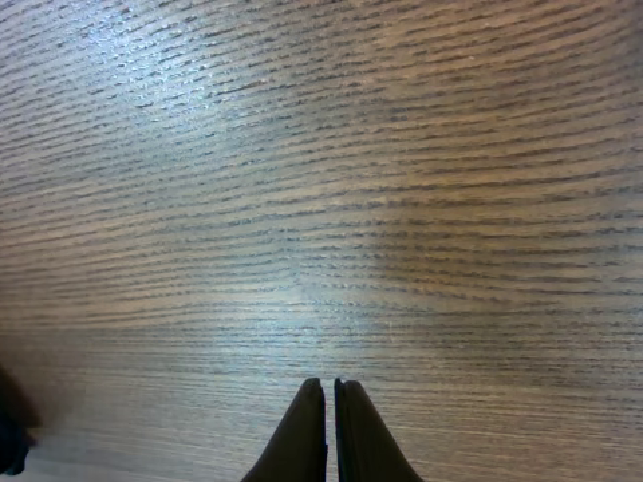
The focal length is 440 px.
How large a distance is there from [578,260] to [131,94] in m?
0.110

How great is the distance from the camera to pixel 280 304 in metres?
0.123

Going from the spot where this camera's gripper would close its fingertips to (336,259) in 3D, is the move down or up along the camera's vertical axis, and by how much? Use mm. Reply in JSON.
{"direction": "up", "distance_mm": 30}

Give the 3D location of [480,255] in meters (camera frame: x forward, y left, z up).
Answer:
(0.097, -0.036, -0.003)

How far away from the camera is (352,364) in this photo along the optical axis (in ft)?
0.411

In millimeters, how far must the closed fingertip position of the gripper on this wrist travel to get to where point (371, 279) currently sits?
30

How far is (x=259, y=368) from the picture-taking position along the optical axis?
0.139 m

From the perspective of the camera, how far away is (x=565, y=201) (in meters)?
0.086

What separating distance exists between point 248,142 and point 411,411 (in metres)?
0.089

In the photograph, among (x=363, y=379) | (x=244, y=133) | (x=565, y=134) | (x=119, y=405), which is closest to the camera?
(x=565, y=134)

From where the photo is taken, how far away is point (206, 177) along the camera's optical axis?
0.365ft

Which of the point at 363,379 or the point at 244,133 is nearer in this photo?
the point at 244,133

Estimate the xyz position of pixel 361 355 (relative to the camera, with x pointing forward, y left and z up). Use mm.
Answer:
(123, -11, -32)

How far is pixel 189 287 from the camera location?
0.432 feet

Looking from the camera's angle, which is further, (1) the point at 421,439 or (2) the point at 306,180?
(1) the point at 421,439

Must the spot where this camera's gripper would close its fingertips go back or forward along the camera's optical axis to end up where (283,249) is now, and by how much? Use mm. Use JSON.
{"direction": "forward", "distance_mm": 19}

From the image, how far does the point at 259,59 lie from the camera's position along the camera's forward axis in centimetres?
9.3

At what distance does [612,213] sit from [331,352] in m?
0.079

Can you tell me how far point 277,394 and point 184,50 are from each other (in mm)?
104

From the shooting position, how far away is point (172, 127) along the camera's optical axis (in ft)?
0.354

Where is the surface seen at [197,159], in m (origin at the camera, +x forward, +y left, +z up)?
(0.110, 0.031, 0.020)

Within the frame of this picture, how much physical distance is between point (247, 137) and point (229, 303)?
0.052 m

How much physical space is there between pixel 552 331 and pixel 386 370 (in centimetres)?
4.5

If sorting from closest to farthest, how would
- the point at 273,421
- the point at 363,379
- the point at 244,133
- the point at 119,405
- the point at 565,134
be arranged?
the point at 565,134
the point at 244,133
the point at 363,379
the point at 273,421
the point at 119,405

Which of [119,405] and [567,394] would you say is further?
[119,405]

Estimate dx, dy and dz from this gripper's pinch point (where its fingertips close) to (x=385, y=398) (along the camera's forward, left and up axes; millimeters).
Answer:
(33, -15, -12)

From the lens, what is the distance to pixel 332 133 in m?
0.095
